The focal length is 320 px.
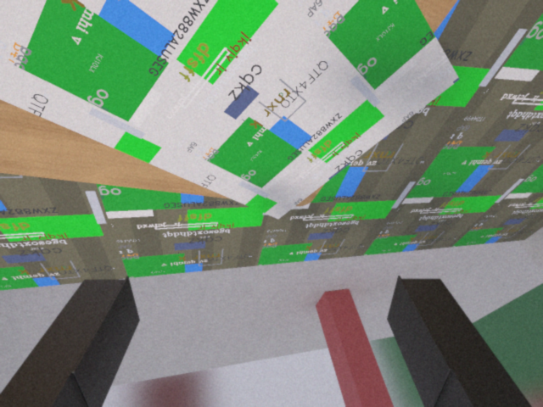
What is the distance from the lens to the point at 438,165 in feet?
1.118

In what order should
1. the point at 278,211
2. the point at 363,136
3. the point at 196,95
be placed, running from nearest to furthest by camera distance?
the point at 196,95
the point at 363,136
the point at 278,211

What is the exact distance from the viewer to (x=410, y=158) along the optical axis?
12.66 inches

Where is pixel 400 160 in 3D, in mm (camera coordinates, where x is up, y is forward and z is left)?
(44, 322, -131)

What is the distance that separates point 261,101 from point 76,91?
4.76 inches

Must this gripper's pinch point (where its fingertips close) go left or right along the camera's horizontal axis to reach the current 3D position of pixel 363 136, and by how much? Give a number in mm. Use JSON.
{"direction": "right", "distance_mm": 85}

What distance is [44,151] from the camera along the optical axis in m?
0.229

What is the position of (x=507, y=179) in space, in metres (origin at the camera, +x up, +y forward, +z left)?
(0.030, 0.391, -0.292)

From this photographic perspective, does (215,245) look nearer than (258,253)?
Yes

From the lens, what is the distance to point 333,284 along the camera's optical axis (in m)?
2.781

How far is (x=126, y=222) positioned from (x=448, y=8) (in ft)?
1.029

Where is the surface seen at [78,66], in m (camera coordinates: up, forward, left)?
(0.082, 0.190, 0.116)

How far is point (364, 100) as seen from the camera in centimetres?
25.2

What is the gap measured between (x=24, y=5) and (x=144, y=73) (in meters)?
0.063

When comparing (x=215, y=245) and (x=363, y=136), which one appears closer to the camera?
(x=363, y=136)

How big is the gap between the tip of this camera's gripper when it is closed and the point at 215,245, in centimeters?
26.7

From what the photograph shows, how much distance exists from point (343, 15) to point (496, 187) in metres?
0.329

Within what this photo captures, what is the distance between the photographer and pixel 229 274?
225.1 centimetres

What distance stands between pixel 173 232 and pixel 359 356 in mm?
2634

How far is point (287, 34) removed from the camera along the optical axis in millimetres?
200

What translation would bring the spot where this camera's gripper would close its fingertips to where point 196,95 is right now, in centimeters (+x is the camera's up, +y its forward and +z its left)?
(10.9, 10.6, 4.9)

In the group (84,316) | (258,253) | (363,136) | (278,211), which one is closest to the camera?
(84,316)

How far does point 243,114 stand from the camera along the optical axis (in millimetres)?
239

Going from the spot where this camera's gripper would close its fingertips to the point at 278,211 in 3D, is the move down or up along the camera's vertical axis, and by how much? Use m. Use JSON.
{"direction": "up", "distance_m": 0.025}

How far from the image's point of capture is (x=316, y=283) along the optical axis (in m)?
2.695

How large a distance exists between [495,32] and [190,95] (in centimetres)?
22.5

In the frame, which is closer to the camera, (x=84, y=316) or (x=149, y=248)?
(x=84, y=316)
